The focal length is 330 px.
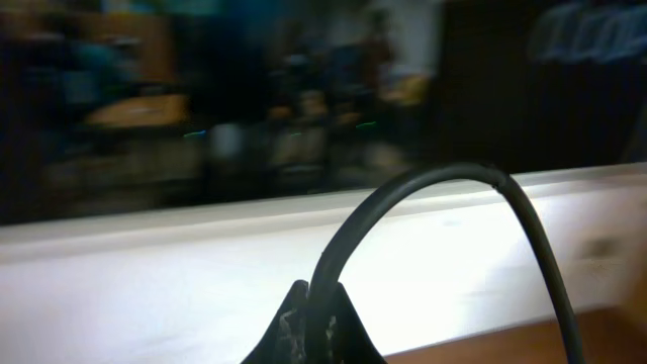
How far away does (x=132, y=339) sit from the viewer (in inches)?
20.66

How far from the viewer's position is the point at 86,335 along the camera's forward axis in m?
0.497

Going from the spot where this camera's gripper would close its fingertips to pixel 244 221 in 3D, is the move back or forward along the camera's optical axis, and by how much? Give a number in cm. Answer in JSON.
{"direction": "forward", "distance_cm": 41.2}

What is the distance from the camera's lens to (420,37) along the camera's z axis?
52.8cm

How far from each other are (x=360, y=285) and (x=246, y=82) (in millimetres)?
408

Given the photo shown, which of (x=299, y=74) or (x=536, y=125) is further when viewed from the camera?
(x=536, y=125)

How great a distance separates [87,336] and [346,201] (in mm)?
457

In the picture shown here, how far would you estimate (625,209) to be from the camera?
2.437 ft

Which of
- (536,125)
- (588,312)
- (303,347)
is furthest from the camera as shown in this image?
(588,312)

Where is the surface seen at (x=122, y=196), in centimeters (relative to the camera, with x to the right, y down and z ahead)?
(-31.7, 2.2, 51.3)

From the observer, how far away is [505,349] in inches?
29.75

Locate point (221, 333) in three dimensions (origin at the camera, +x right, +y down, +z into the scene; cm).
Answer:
(-17.8, 26.3, 57.0)

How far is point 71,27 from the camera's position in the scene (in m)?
0.421

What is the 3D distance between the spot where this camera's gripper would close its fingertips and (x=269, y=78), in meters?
0.457

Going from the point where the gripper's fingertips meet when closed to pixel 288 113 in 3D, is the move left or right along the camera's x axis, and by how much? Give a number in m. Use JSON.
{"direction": "left", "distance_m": 0.056}

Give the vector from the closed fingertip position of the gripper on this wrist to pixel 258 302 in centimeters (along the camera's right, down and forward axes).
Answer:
(-11.2, 17.3, 46.8)

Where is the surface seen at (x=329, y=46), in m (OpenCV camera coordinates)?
(0.008, -0.210, 0.502)

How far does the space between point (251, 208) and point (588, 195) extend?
27.61 inches

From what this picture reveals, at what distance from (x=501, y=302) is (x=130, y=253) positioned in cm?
77.9

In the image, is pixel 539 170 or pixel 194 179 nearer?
pixel 194 179

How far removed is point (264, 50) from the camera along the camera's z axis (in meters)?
0.483

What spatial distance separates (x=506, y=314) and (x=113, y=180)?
0.885 meters

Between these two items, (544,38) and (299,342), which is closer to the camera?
(299,342)

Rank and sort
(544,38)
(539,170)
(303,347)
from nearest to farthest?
(303,347) → (544,38) → (539,170)

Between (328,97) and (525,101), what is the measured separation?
1.282 feet

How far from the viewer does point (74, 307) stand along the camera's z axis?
475 mm

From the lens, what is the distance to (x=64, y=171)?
48.2 cm
